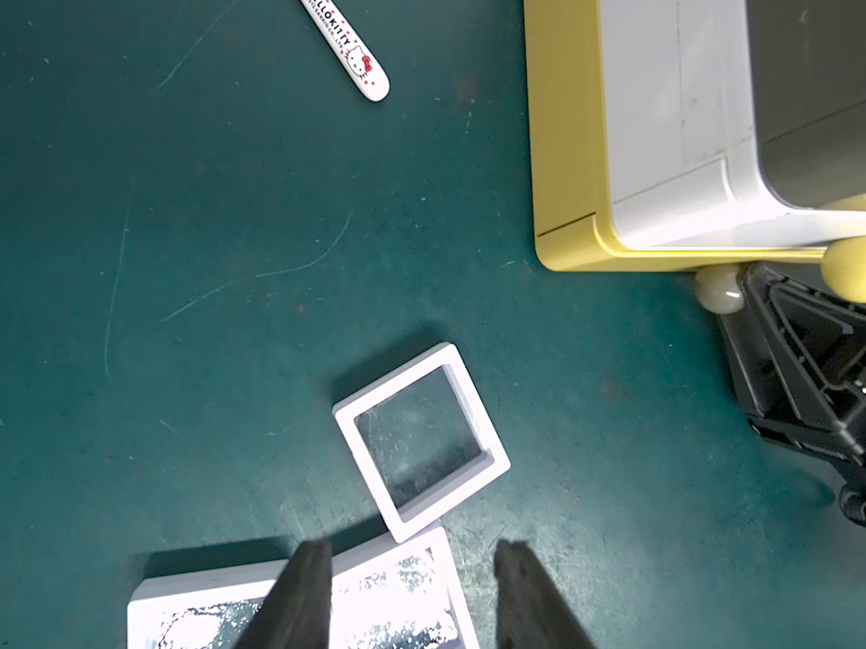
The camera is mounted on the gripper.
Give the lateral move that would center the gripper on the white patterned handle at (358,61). 3.0 cm to the left
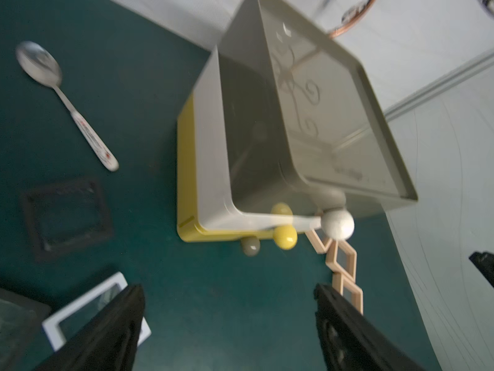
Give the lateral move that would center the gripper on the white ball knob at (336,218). 9.5 cm to the right
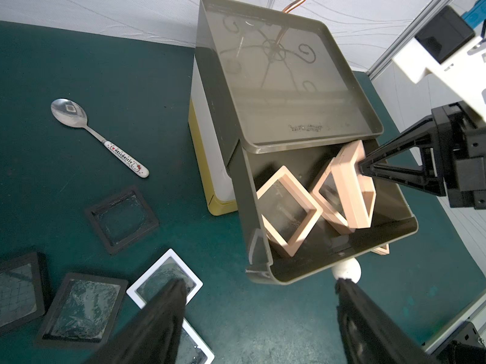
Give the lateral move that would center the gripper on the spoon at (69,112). 30.0 cm to the left
